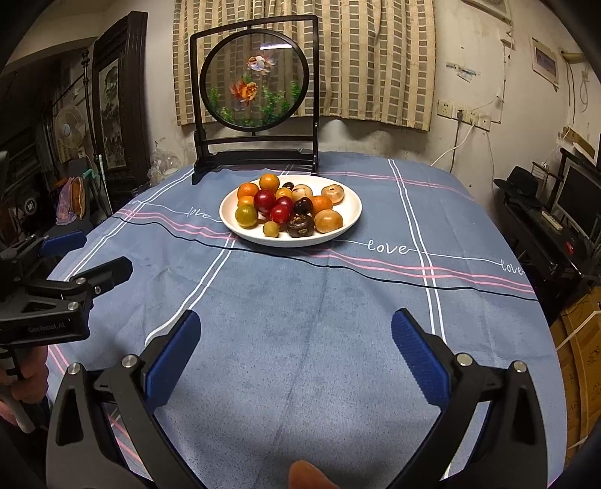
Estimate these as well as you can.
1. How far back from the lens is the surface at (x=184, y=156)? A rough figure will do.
Looks like 141 cm.
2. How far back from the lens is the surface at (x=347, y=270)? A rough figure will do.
Looks like 31 cm.
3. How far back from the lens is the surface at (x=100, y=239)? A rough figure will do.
Looks like 37 cm.
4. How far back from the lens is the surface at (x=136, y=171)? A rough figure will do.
Looks like 131 cm.
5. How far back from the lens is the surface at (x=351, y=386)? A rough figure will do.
Looks like 18 cm.
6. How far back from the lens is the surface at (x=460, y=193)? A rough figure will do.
Looks like 50 cm.
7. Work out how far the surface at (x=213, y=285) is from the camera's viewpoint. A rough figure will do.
Estimated at 30 cm.
